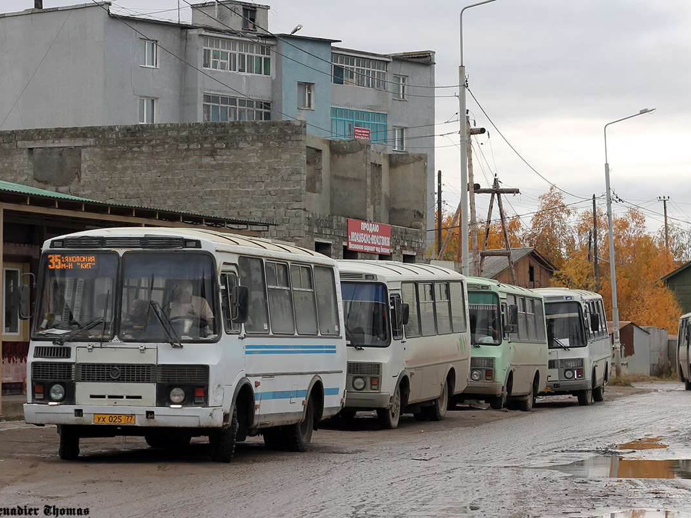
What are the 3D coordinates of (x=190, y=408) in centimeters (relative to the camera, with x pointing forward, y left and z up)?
(1271, 166, -161)

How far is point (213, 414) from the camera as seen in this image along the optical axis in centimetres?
1279

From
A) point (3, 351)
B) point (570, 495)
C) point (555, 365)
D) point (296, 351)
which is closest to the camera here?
point (570, 495)

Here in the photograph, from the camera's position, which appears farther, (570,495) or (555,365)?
(555,365)

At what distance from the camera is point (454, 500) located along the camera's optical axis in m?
10.5

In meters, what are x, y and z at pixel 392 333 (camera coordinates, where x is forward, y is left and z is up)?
(20.01, -0.79, -1.25)

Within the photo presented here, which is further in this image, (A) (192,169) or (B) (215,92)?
(B) (215,92)

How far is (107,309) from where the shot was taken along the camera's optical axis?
13.2 m

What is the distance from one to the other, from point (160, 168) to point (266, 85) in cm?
3571

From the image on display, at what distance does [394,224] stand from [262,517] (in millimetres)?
32311

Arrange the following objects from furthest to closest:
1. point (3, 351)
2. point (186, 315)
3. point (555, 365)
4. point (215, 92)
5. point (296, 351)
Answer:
point (215, 92) → point (555, 365) → point (3, 351) → point (296, 351) → point (186, 315)

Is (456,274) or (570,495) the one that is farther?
(456,274)

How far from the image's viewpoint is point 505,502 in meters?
10.5

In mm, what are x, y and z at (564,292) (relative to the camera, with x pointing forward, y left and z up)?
(32223, -5951, -907)

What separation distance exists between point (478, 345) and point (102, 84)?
37774 millimetres

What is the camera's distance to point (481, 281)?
26.5m

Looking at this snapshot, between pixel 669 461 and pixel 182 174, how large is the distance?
22.7 metres

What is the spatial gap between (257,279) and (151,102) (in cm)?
5137

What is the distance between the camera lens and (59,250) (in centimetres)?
1348

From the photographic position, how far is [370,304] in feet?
65.7

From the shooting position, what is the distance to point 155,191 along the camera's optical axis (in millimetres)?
35120

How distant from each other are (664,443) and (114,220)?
10.8 meters

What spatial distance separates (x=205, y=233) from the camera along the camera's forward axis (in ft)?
45.5
